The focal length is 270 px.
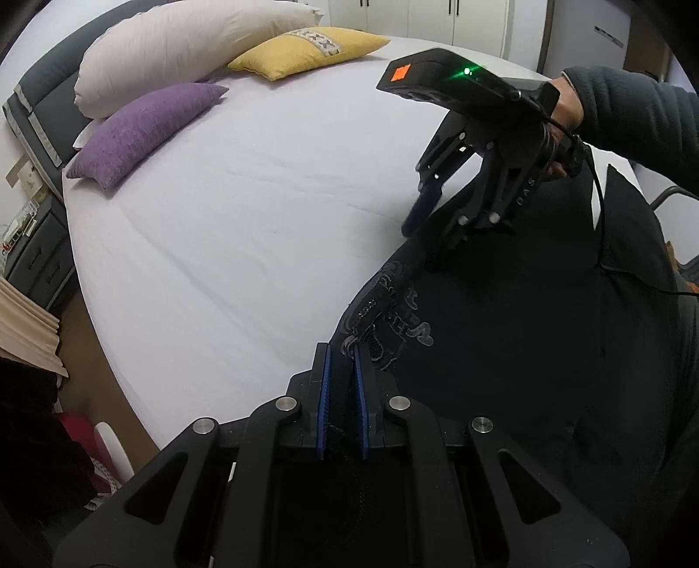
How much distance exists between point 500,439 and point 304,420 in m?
0.061

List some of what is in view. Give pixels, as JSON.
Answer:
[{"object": "wide bed", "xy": [245, 209]}, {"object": "dark ribbed sleeve", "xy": [642, 117]}, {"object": "pants", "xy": [502, 349]}, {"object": "nubbly purple cushion", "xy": [140, 129]}, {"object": "dark grey padded headboard", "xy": [31, 114]}]

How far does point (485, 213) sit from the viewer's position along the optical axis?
0.546 feet

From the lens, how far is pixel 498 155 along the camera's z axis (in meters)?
0.152

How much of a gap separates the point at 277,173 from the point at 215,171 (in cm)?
13.3

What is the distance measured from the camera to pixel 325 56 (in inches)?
23.48

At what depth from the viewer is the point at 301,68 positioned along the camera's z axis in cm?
59.6

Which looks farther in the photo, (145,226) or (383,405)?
(145,226)

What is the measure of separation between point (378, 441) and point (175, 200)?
49.3 centimetres

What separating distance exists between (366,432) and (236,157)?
1.651 feet

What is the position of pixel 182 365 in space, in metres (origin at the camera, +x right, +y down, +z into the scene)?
(-0.184, 0.091, 0.262)

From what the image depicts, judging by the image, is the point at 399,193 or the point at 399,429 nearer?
the point at 399,429

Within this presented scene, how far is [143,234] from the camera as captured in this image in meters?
0.368

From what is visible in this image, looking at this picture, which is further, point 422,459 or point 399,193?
point 399,193

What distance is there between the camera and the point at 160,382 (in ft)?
0.813

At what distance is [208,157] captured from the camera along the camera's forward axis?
1.462 ft

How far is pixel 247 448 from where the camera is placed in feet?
0.197

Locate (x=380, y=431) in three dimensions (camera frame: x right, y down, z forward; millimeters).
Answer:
(11, 44, 73)
